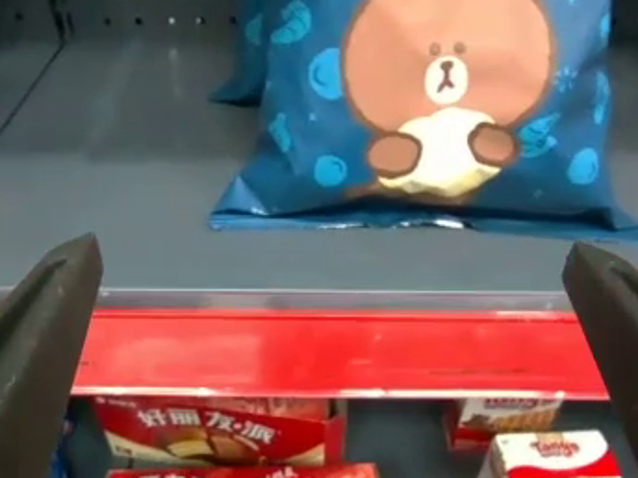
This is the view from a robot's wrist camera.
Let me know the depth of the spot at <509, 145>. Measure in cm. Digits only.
27.1

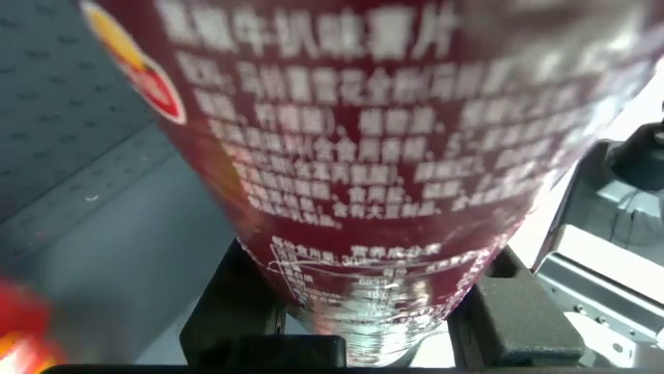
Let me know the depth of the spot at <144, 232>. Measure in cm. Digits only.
36.1

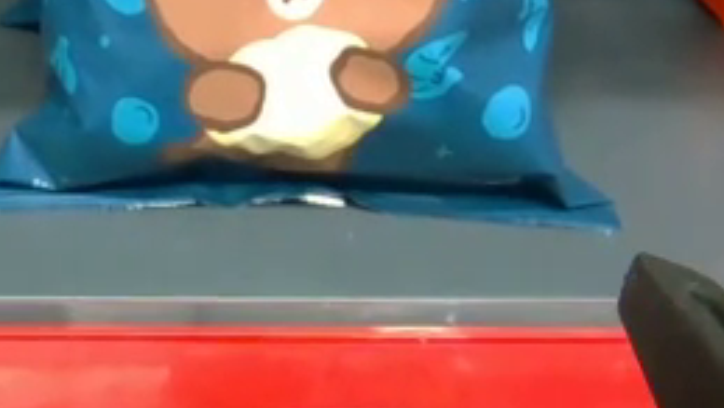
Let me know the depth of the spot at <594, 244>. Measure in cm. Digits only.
31.8

